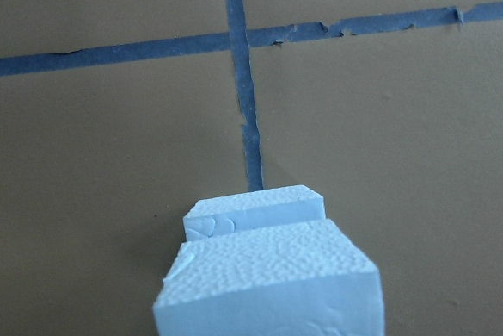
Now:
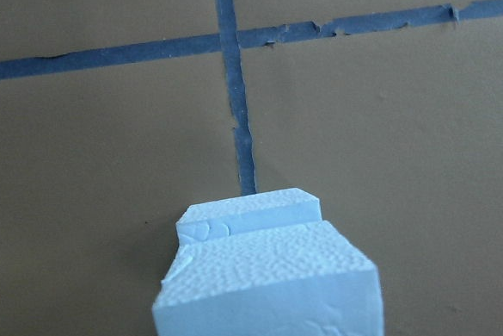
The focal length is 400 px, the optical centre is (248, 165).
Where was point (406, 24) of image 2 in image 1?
[411, 25]
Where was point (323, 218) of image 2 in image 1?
[327, 216]
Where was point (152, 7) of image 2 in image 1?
[163, 5]
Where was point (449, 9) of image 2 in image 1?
[454, 11]
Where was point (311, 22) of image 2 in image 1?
[319, 23]
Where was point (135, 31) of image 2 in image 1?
[146, 29]
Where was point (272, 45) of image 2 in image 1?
[280, 44]
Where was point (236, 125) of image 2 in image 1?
[244, 122]
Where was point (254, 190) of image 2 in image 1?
[261, 186]
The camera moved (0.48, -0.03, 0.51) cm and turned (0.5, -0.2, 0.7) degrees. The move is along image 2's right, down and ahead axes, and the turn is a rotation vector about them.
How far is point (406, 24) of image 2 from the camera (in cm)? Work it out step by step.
Same point in image 1: (411, 25)
Lens distortion: small
Without the rotation = (411, 25) rotated by (-0.5, 0.2, -0.7) degrees = (410, 27)
Shift in x = 410 − 406 = 4 px, too small to triangulate
Depth ≈ 22.3 cm
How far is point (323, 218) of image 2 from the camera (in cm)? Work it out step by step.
Same point in image 1: (327, 216)
Lens distortion: small
Without the rotation = (327, 216) rotated by (-0.5, 0.2, -0.7) degrees = (329, 219)
Shift in x = 329 − 323 = 6 px, too small to triangulate
Depth ≈ 22.5 cm
